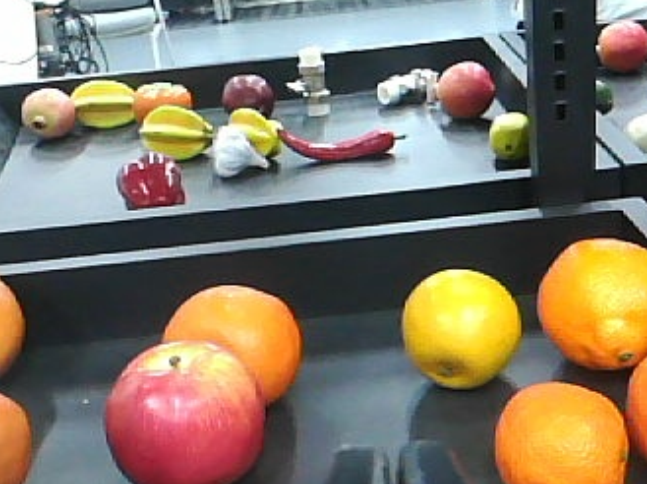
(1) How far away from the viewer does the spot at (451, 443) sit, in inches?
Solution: Somewhere near 24.9 inches.
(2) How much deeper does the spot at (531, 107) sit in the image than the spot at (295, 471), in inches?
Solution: It's 8.0 inches farther away.
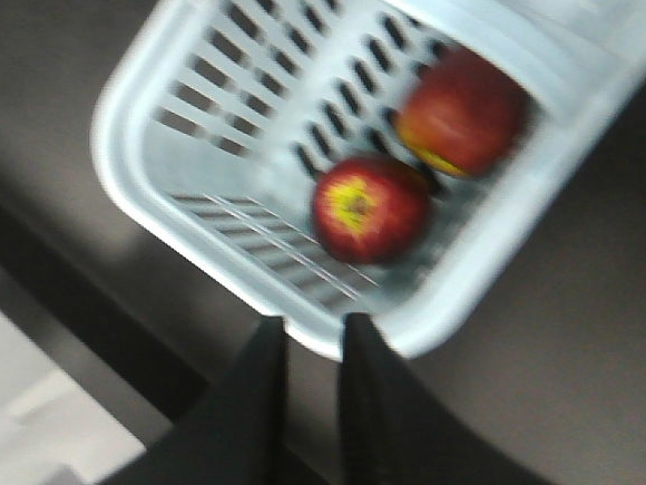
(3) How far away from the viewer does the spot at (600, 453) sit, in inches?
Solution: Somewhere near 14.7 inches.
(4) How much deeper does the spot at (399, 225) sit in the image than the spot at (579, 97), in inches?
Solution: It's 3.5 inches farther away.
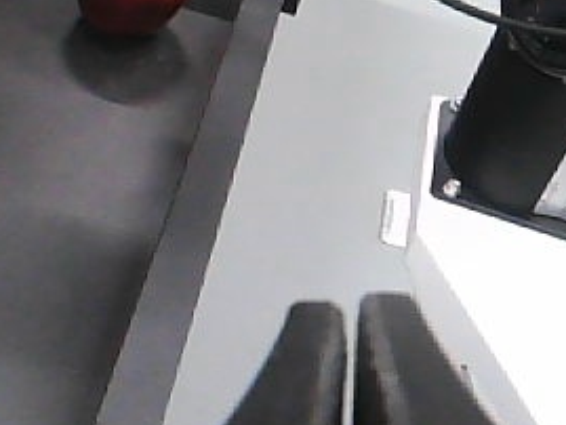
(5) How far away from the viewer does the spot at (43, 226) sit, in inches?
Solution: Somewhere near 22.0 inches.
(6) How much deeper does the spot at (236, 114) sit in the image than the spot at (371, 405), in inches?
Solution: It's 17.8 inches farther away.
